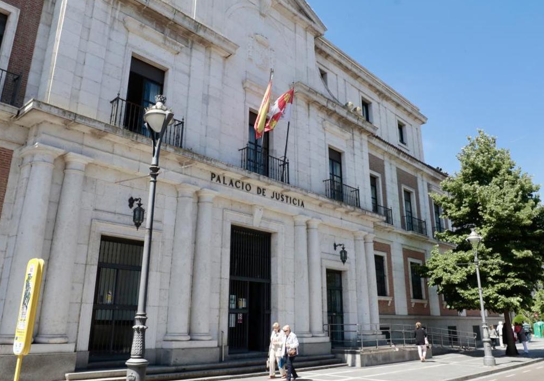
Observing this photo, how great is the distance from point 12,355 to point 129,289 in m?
3.41

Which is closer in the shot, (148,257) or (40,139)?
(148,257)

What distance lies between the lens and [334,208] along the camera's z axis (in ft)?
61.7

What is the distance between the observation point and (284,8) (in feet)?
64.6

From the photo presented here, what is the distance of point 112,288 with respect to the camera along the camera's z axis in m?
11.6

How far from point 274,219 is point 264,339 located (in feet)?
14.1

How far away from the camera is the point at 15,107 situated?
10.2 m

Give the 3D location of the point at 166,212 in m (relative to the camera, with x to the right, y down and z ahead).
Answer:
(-3.17, 0.66, 12.78)

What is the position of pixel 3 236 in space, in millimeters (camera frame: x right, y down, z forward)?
(-6427, 1090, 10023)

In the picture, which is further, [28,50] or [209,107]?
[209,107]

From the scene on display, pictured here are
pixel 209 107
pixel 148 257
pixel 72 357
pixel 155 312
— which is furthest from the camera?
pixel 209 107

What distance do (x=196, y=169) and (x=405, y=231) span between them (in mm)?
15594

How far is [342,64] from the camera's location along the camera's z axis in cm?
2408

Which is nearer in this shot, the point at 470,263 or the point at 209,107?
the point at 209,107

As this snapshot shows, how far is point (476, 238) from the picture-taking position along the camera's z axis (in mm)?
17732

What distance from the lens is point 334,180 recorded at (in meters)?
19.9

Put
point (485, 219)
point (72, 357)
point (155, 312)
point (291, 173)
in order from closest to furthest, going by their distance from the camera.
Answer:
point (72, 357)
point (155, 312)
point (291, 173)
point (485, 219)

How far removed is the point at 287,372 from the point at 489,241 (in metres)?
14.2

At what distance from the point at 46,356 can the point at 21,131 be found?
5498 mm

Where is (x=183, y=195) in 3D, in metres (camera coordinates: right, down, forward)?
(-2.73, 0.15, 13.08)

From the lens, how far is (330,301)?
18.7 m

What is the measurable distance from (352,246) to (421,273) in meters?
5.66

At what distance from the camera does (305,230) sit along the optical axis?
1719 centimetres
